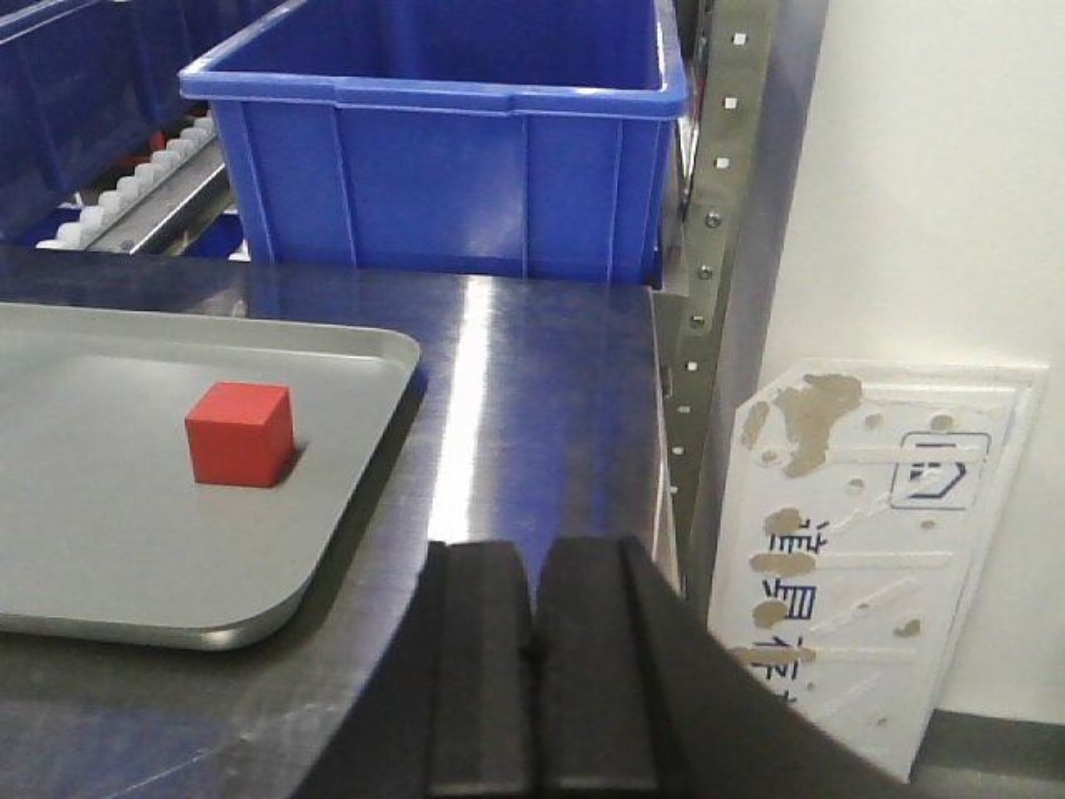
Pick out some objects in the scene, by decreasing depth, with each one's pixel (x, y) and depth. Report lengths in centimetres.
- blue plastic bin: [496, 137]; 58.7 cm
- red cube: [238, 433]; 36.7 cm
- gray tray: [107, 531]; 35.4 cm

